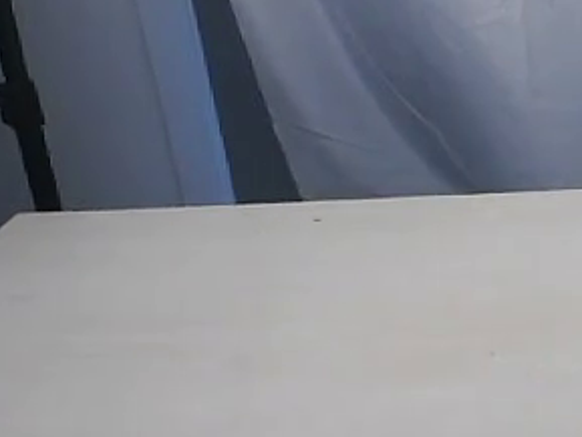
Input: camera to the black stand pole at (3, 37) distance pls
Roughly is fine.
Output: The depth is 867 mm.
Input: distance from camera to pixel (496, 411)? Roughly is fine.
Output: About 456 mm.
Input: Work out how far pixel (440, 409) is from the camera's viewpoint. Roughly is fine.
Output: Maybe 465 mm.
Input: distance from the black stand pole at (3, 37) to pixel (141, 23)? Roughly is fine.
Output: ~117 mm
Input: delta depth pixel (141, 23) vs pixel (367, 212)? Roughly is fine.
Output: 222 mm.
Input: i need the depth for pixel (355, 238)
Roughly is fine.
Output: 656 mm, roughly.
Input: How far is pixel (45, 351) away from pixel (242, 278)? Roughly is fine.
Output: Straight line: 124 mm.
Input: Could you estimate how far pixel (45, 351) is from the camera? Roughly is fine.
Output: It's about 581 mm away.
